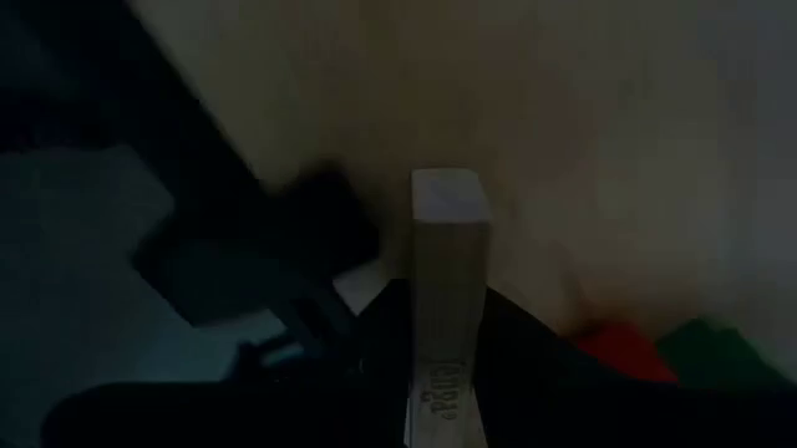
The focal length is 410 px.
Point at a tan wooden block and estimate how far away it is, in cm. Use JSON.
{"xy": [450, 274], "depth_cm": 7.5}
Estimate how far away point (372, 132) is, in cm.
8.8
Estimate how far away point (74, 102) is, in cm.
8.2
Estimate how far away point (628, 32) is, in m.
0.079
